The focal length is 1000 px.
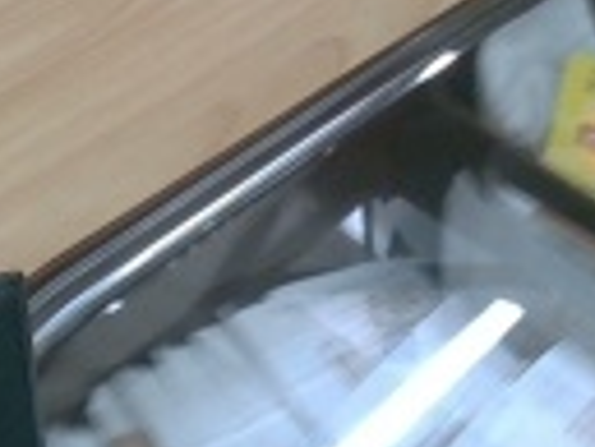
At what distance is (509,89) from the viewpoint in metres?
0.204

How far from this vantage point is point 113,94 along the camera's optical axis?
0.285m

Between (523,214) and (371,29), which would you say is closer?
(523,214)

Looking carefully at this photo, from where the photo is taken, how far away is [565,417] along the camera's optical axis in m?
0.167

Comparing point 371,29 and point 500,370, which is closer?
point 500,370

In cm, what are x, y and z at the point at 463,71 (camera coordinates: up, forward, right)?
(3.1, 20.6, 3.5)

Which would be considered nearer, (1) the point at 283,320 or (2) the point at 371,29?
(1) the point at 283,320

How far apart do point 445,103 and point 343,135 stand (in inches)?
0.96

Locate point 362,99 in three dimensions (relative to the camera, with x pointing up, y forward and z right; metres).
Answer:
(0.024, 0.195, 0.013)

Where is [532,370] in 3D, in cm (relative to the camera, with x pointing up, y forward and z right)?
(-2.7, 17.5, 4.2)

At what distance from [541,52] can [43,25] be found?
156 mm

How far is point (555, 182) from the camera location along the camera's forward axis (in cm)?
18.8

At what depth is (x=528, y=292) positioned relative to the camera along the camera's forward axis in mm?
186

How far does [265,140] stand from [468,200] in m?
0.039

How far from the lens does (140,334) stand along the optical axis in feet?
0.611

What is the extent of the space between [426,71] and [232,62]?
0.104 meters

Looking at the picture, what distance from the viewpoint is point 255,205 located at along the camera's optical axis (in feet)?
0.620

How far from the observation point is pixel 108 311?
174 mm

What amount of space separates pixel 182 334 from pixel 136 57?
0.410 feet

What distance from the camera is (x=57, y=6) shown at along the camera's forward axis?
1.025ft
